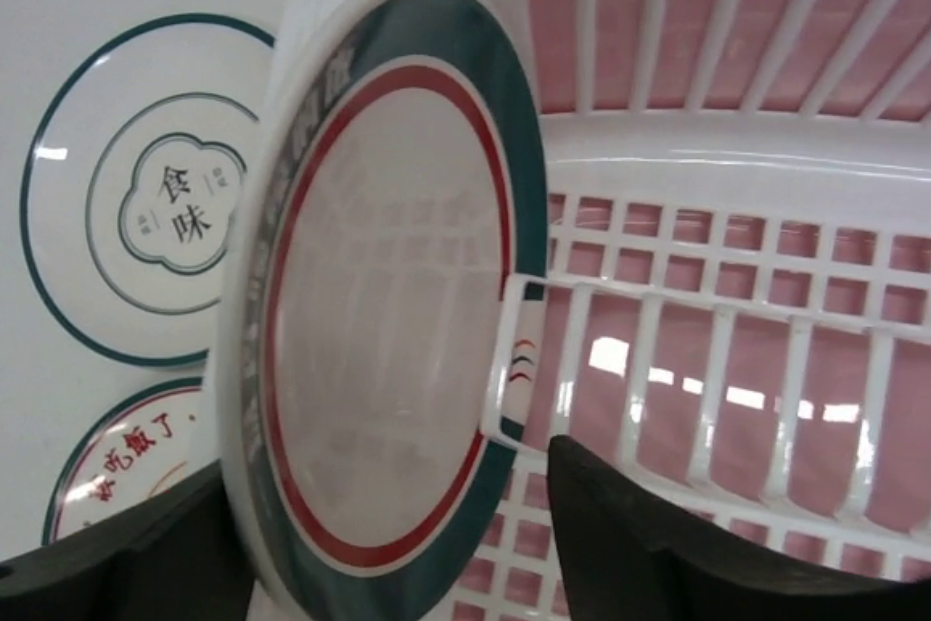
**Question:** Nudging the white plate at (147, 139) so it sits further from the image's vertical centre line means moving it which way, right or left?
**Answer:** left

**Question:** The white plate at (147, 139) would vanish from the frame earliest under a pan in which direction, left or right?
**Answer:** right

